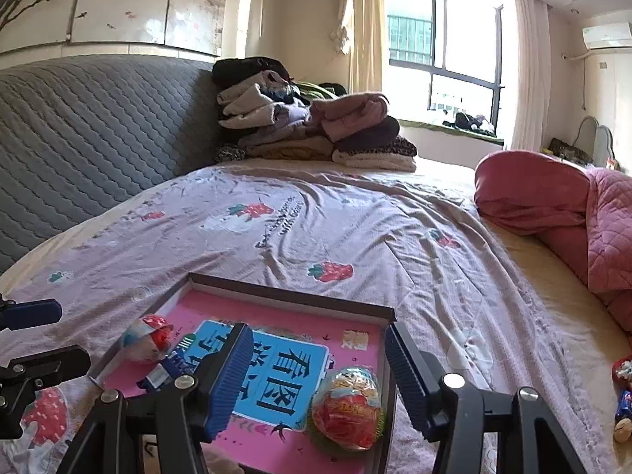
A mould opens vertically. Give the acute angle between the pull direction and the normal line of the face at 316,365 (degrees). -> Around 0 deg.
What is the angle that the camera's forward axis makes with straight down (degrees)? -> Around 62 deg.
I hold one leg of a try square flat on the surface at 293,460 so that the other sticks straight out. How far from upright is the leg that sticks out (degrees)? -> Around 4 deg.
